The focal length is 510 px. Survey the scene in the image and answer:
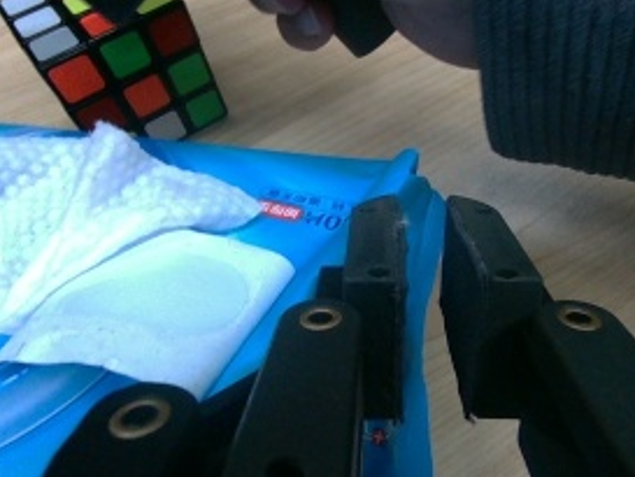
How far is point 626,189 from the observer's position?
177mm

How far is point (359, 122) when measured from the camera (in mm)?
219

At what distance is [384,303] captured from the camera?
2.99 inches

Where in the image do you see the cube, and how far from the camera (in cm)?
(115, 54), 18.6 cm

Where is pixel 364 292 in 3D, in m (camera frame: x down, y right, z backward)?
(0.008, 0.007, -0.077)

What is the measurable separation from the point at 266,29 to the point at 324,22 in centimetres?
13.5

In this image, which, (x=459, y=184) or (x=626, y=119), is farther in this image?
(x=459, y=184)

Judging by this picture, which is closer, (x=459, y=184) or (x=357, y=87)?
(x=459, y=184)

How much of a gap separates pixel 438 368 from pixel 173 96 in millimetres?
147

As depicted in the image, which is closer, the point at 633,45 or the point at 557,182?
the point at 633,45

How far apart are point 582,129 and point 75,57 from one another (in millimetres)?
164

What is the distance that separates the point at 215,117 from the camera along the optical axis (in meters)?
0.228

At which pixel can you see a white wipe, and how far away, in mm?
(22, 212), 155 mm

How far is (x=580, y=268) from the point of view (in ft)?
0.537

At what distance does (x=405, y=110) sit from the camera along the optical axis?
219mm

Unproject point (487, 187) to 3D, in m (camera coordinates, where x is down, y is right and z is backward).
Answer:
(-0.020, 0.066, -0.188)

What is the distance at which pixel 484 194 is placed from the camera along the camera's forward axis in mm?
187

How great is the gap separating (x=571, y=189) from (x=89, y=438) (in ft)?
0.581

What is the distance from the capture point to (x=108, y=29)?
0.182m
